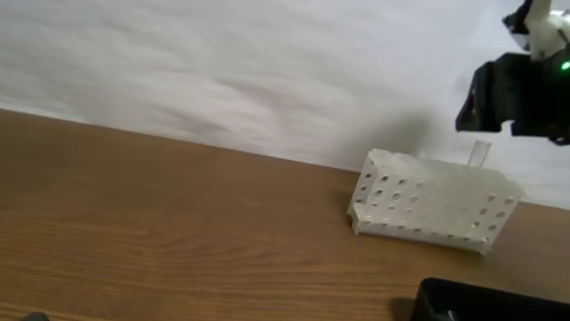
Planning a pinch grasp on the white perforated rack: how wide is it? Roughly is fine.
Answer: 10 cm
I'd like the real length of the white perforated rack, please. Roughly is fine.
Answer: 19 cm
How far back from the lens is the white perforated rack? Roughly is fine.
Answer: 46 cm
